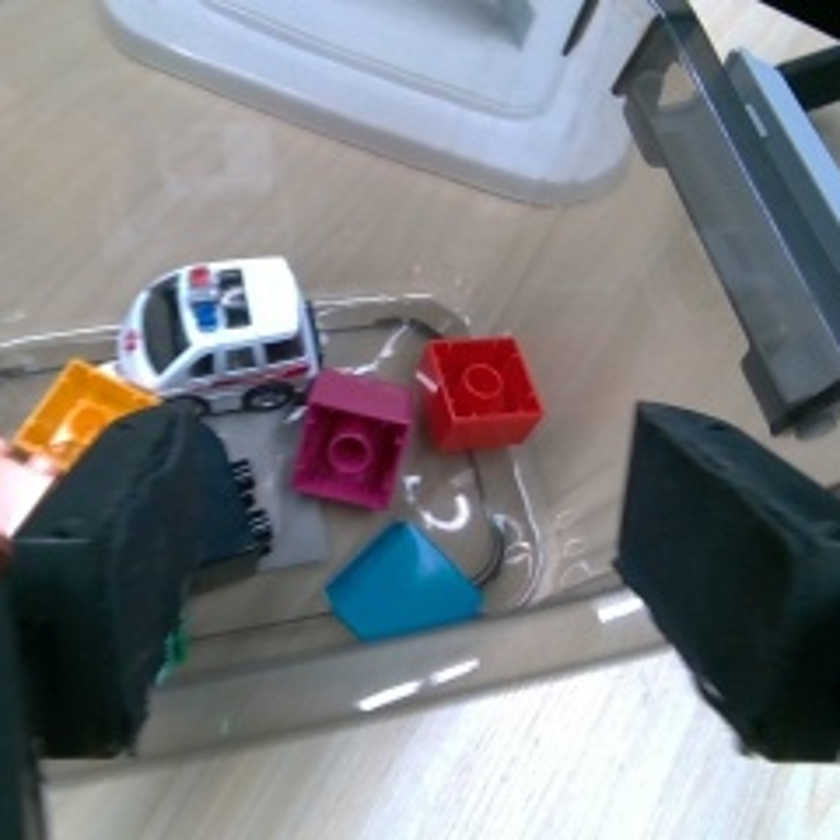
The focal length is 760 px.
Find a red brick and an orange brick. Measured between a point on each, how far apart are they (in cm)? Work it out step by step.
Red brick: pixel (484, 390), depth ≈ 26.1 cm
Orange brick: pixel (78, 404), depth ≈ 23.1 cm
Gap across the image ≈ 12.9 cm
Depth gap = 26.1 − 23.1 = 3.0 cm
Total distance = √(gap across the image² + depth gap²) = √(12.9² + 3.0²) = 13.2 cm
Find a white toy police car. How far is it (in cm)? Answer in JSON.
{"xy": [222, 330], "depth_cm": 22.6}
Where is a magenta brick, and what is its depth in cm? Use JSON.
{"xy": [358, 435], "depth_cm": 23.3}
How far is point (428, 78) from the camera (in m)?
0.330
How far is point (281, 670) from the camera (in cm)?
10.6
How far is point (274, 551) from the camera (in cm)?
24.2
